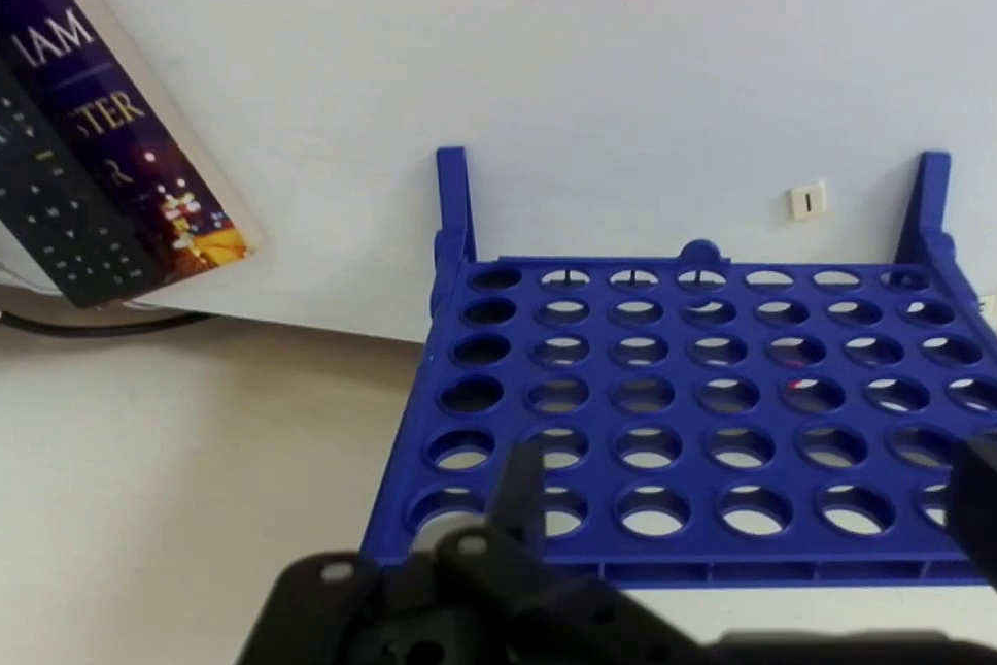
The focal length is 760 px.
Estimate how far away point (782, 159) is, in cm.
41.4
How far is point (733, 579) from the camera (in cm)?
24.9
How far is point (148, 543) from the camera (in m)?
0.381
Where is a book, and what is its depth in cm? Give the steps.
Location: (62, 40)
Endpoints: (74, 153), (162, 87)
Size in the image = sqrt((162 - 74)**2 + (153 - 87)**2) = 110 px
Actual size ~ 5.4 cm
Depth = focal length * actual size / size in the image = 760 * 5.4 / 110 = 37.3 cm
